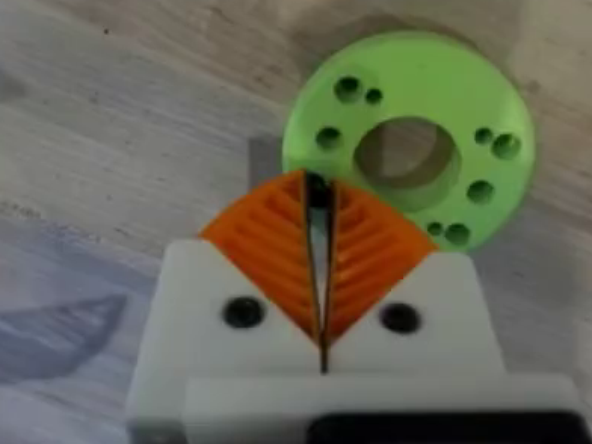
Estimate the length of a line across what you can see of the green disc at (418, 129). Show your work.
True size ≈ 8.5 cm
Edges: (312, 76), (527, 183)
Size in pixels = √((527 − 312)² + (183 − 76)²) = 240 px
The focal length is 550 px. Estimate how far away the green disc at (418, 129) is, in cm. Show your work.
Distance from the camera = focal length × true size / size in pixels = 550 × 8.5 / 240 = 19.5 cm
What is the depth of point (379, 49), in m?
0.18
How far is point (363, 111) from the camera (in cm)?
18.9
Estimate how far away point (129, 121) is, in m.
0.22
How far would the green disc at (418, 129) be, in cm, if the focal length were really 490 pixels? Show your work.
Distance from the camera = focal length × true size / size in pixels = 490 × 8.5 / 240 = 17.4 cm
